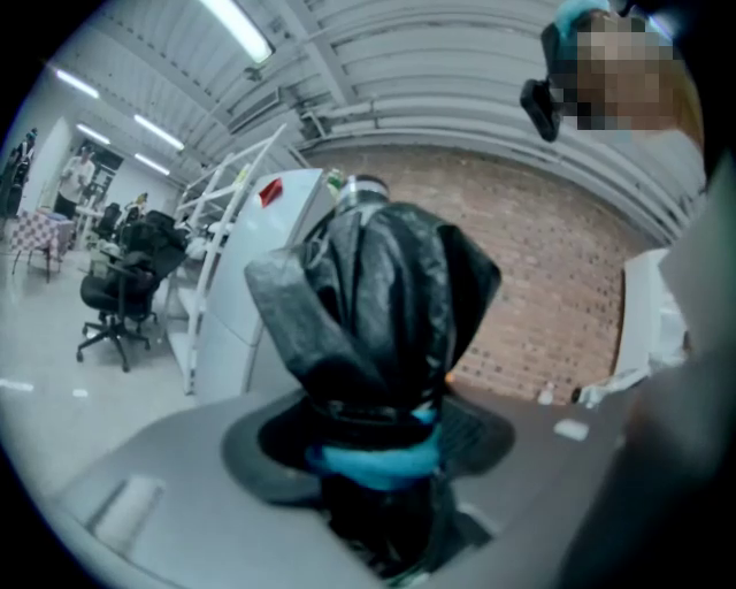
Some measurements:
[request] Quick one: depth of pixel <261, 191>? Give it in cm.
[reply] Estimated at 73 cm.
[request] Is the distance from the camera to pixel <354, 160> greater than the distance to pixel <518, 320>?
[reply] yes
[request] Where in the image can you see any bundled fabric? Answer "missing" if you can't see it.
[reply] <380, 304>
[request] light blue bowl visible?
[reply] no
